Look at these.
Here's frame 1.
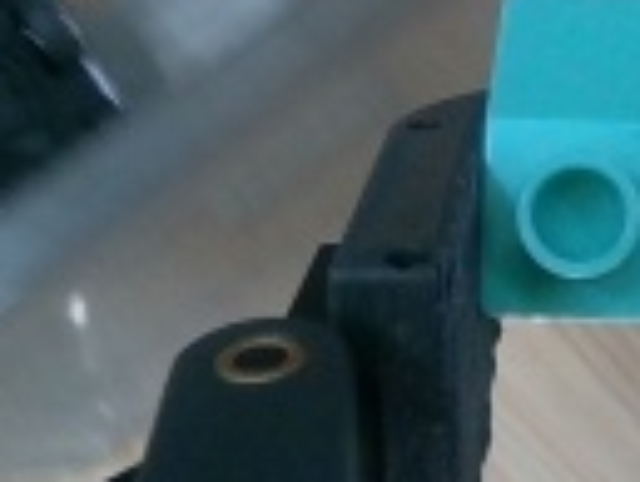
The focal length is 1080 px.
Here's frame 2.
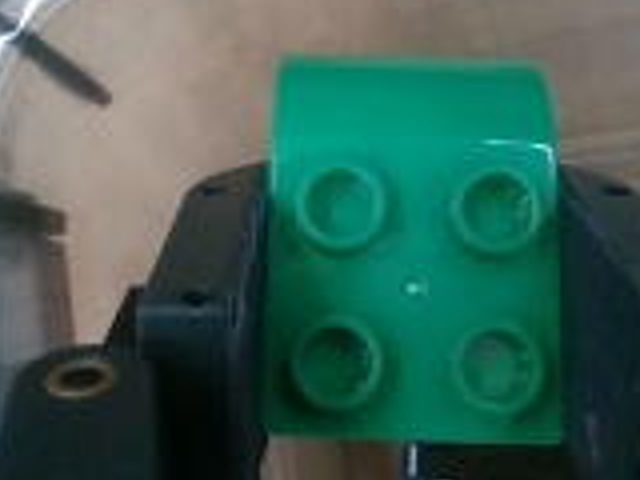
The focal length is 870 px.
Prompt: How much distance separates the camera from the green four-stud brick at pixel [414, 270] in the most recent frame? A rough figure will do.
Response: 0.10 metres.

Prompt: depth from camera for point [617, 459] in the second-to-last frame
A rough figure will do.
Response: 0.23 metres.

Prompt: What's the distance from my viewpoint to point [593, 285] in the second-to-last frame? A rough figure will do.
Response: 0.09 metres.

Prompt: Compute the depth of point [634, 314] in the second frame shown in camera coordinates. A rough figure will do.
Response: 0.08 metres.

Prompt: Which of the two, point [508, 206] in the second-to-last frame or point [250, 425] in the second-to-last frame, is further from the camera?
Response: Point [508, 206] in the second-to-last frame.

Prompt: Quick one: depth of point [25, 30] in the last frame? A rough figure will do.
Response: 0.10 metres.

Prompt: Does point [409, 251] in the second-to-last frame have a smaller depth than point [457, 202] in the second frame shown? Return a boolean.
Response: True

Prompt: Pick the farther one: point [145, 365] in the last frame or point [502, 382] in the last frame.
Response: Point [502, 382] in the last frame.

